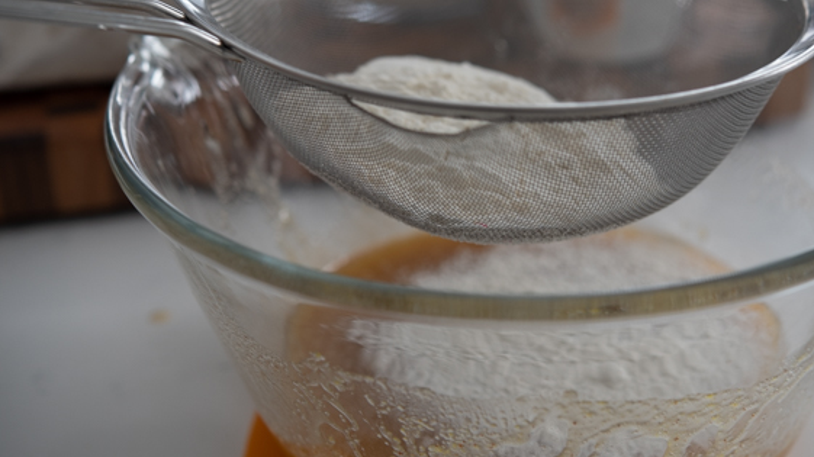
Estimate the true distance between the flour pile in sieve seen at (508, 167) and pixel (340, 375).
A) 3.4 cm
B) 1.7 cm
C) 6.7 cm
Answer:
C) 6.7 cm
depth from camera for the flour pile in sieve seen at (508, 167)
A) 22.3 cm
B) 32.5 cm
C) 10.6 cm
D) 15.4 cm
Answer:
B) 32.5 cm
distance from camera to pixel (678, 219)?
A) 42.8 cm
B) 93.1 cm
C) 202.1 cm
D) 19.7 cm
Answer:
A) 42.8 cm
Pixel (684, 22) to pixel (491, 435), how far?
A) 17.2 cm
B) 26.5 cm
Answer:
A) 17.2 cm
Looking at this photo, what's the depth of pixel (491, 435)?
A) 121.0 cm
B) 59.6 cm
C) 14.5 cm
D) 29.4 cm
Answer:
D) 29.4 cm
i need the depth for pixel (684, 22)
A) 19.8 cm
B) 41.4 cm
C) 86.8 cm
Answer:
B) 41.4 cm
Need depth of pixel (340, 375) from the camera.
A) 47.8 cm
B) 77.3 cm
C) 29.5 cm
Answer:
C) 29.5 cm
